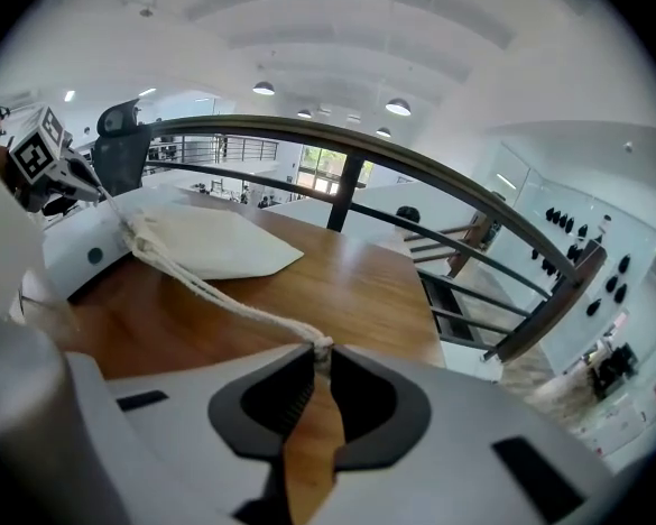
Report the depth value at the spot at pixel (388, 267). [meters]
approx. 0.393 metres

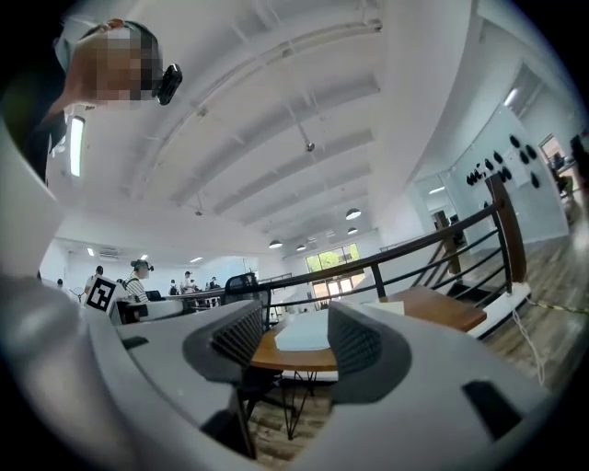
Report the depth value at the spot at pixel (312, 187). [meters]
approx. 4.944 metres

